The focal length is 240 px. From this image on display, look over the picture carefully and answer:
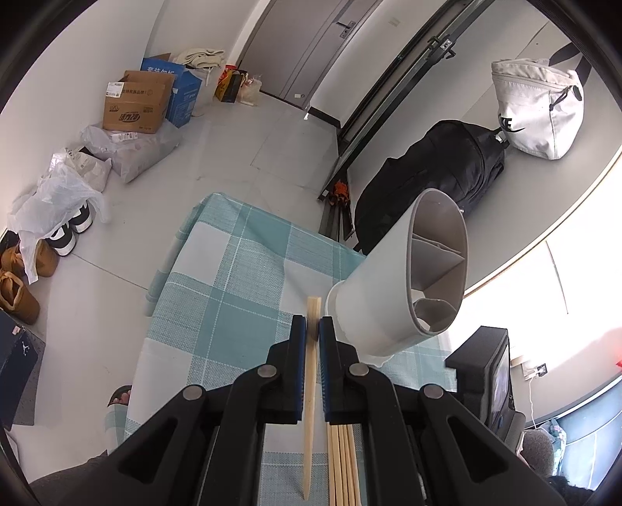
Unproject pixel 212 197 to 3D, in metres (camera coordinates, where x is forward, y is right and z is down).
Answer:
(0.288, -0.128, -0.090)

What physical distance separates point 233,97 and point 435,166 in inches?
64.64

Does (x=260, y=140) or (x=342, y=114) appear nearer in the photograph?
(x=260, y=140)

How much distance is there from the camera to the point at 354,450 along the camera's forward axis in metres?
0.19

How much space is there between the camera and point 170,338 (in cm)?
17.5

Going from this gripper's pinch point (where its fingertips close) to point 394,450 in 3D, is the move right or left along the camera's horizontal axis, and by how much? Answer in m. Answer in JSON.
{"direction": "right", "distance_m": 0.020}

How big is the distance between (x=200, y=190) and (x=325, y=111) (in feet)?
6.07

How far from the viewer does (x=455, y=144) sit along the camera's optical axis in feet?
1.38

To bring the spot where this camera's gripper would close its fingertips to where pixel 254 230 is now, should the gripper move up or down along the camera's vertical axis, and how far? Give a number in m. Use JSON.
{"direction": "up", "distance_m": 0.079}

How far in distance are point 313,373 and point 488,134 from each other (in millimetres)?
644

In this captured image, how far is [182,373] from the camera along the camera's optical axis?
6.47 inches

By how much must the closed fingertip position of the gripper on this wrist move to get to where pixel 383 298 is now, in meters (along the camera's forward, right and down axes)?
(0.065, 0.063, -0.007)

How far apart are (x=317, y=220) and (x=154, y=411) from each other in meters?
1.02

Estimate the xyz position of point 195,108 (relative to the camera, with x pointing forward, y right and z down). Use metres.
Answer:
(1.047, -0.659, -0.906)

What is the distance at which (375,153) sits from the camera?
114.0 centimetres

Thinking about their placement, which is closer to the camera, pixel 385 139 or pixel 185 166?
pixel 185 166

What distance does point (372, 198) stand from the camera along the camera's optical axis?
65.5 centimetres

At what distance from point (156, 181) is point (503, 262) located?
1.11m

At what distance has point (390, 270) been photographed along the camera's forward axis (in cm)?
18.8

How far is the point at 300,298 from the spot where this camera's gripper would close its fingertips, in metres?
0.14

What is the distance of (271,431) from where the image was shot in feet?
0.57

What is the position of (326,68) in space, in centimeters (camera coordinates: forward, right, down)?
(168.9, 15.6, -185.6)

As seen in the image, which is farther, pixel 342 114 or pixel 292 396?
pixel 342 114

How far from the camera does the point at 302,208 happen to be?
108.7 centimetres

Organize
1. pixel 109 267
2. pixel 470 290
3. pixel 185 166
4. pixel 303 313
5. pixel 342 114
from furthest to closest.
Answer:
pixel 342 114 → pixel 185 166 → pixel 109 267 → pixel 470 290 → pixel 303 313

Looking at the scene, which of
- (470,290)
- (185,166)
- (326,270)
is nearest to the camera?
(326,270)

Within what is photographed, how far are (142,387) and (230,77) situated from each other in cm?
185.5
